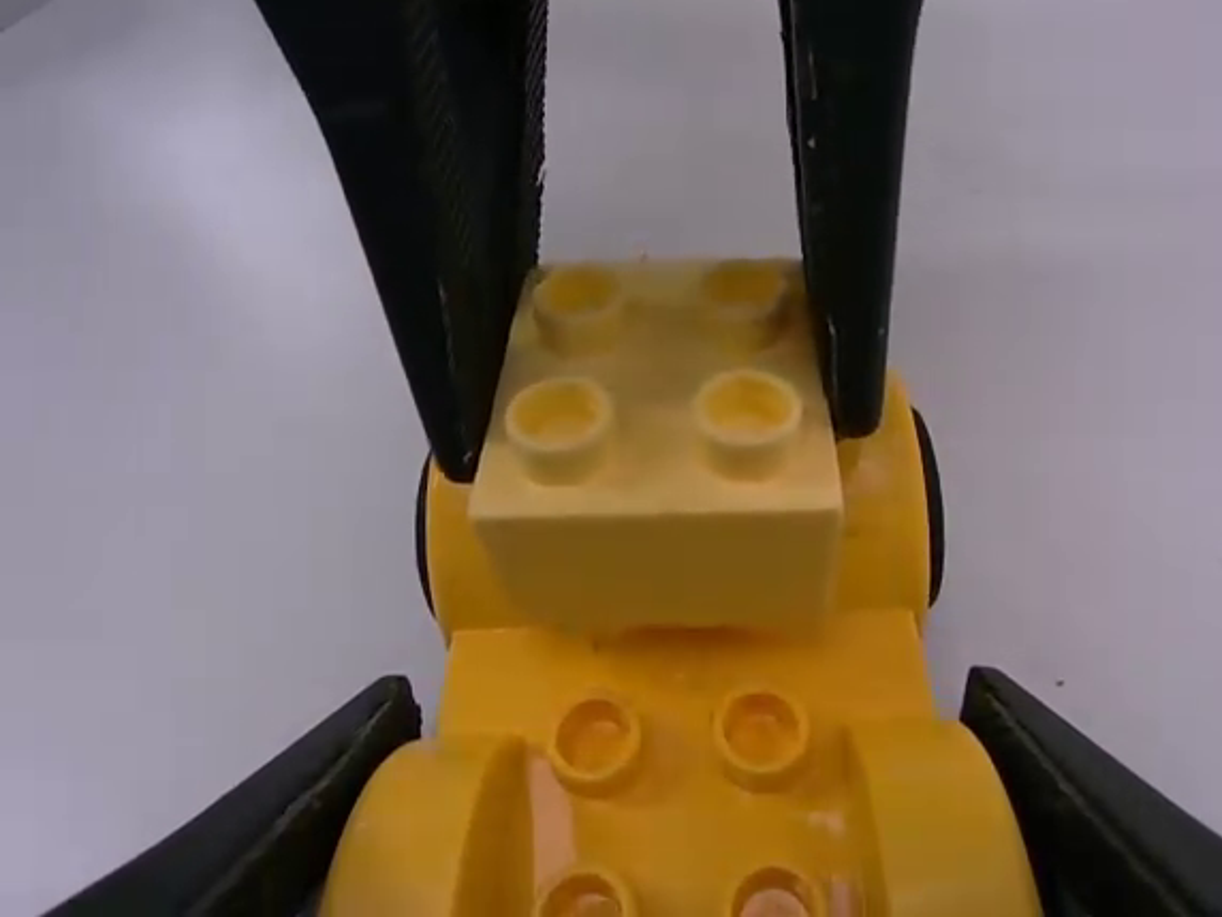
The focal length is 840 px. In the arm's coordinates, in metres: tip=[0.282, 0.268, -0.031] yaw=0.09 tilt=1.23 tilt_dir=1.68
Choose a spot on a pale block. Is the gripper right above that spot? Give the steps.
Pale block: at (659, 407)
Spot straight below the gripper: (692, 721)
Gap right in the image ~ -0.002 m
Gap up in the image ~ 0.016 m
Image right, in the arm's axes = (cos(yaw), sin(yaw)) = (cos(0.09), sin(0.09)) = (0.996, 0.090)
Image up, in the arm's axes = (-sin(yaw), cos(yaw)) = (-0.090, 0.996)
Move = gap right * image right + gap up * image up = -0.002 * (0.996, 0.090) + 0.016 * (-0.090, 0.996) = (-0.003, 0.016) m
New position = tip + move = (0.282, 0.268) + (-0.003, 0.016) = (0.279, 0.284) m
Distance to move = sqrt((-0.003)**2 + 0.016**2) = 0.016 m
Lined up (within 0.02 m)? 0.016 < 0.02, so yes
